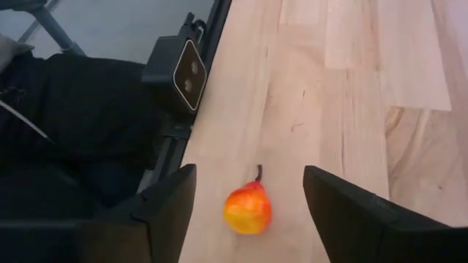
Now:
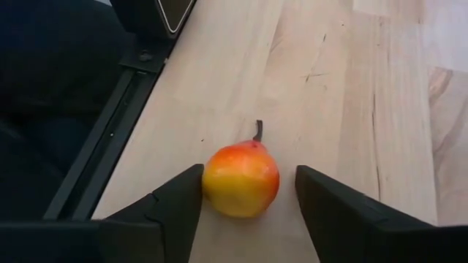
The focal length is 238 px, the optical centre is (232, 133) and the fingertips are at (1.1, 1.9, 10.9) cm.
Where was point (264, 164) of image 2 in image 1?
[261, 201]
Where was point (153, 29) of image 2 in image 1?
[181, 111]
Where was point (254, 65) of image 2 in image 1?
[253, 123]
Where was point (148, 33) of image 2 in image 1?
[177, 113]
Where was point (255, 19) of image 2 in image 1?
[251, 86]
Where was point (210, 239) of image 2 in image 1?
[231, 249]
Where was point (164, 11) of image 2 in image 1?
[186, 99]
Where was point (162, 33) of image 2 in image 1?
[187, 111]
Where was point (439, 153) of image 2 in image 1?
[393, 175]
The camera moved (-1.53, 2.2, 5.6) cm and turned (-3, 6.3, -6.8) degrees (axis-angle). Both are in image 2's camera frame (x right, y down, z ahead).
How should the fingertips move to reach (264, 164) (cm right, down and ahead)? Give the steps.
Match in image 1: (261, 201)
Lens distortion: small
With the camera's turn undone = (261, 201) rotated by (3, -6.3, 6.8) degrees = (227, 189)
Shift in x = 227 - 264 = -37 px
Pixels from centre = 227 - 232 = -5 px
Depth = (focal length * move right - pixels from centre * move ahead) / shift = (238 * (-1.53) - (-5) * 5.6) / (-37) = (-364.14 - (-28)) / (-37) = -336.14 / (-37) = 9.1 cm
Right of the camera = (x - centre x) * depth / focal length = (264 - 232) * 9.1 / 238 = 1.2 cm
Down from the camera = (y - centre y) * depth / focal length = (164 - 133) * 9.1 / 238 = 1.2 cm
Offset = (right, down, depth) - fingertips = (1.2, 1.2, 9.1) - (1.1, 1.9, 10.9) = (0.1, -0.7, -1.8) cm
Is that point where the fingertips would close? maybe
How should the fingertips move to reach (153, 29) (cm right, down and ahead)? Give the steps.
Match in image 1: (181, 111)
Lens distortion: small
With the camera's turn undone = (181, 111) rotated by (3, -6.3, 6.8) degrees = (156, 90)
Shift in y = 90 - 29 = 61 px
Pixels from centre = 90 - 133 = -43 px
Depth = (focal length * move down - pixels from centre * move ahead) / shift = (238 * 2.2 - (-43) * 5.6) / 61 = (523.6 - (-240.8)) / 61 = 764.4 / 61 = 12.5 cm
Right of the camera = (x - centre x) * depth / focal length = (153 - 232) * 12.5 / 238 = -4.1 cm
Down from the camera = (y - centre y) * depth / focal length = (29 - 133) * 12.5 / 238 = -5.5 cm
Offset = (right, down, depth) - fingertips = (-4.1, -5.5, 12.5) - (1.1, 1.9, 10.9) = (-5.2, -7.4, 1.6) cm
Is that point where the fingertips would close? no
